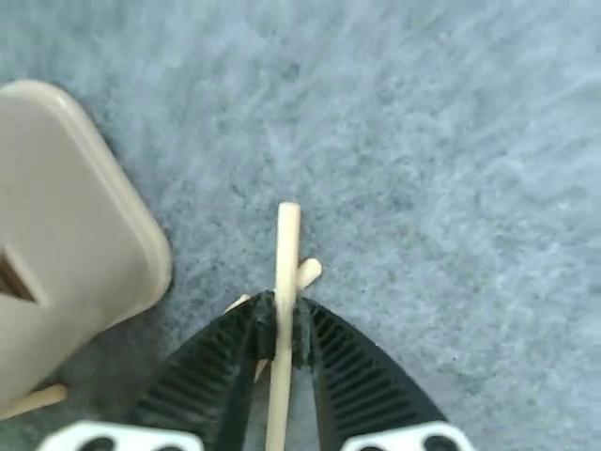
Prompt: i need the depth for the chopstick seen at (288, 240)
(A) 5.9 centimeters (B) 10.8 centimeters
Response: B

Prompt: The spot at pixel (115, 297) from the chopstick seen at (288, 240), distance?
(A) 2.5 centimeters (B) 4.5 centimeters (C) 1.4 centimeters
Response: B

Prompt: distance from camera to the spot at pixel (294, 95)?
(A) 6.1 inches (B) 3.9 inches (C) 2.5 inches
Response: B

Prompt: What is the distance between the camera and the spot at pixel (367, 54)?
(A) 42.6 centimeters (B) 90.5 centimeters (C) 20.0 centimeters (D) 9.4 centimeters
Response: D

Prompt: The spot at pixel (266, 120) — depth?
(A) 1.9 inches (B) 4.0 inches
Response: B

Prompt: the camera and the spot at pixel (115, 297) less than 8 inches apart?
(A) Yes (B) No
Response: A

